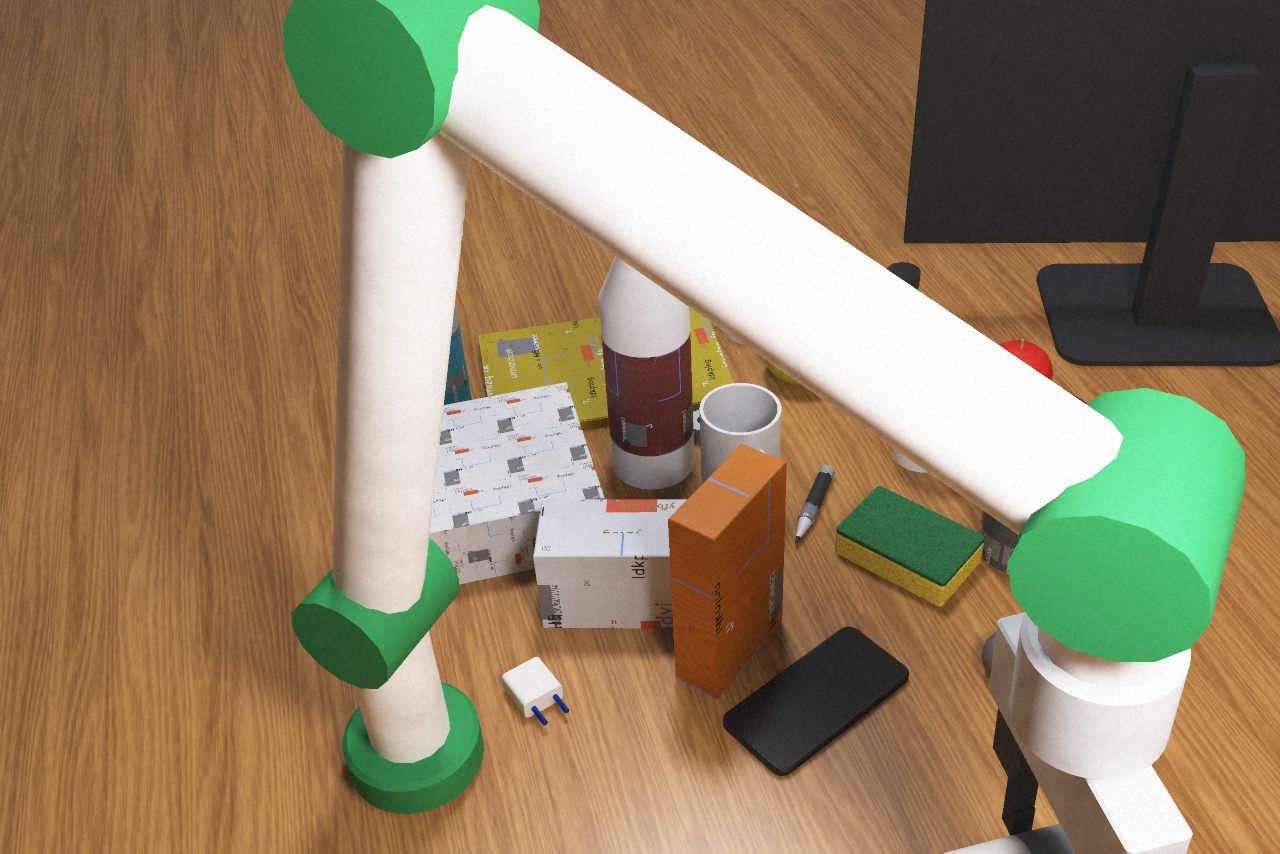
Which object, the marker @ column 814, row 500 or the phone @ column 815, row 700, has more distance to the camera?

marker

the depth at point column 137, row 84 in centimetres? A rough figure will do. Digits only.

190

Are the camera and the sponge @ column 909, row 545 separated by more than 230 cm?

No.

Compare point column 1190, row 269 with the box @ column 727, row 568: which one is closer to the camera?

box @ column 727, row 568

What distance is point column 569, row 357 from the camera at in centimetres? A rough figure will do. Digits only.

134

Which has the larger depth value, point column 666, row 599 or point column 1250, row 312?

point column 1250, row 312

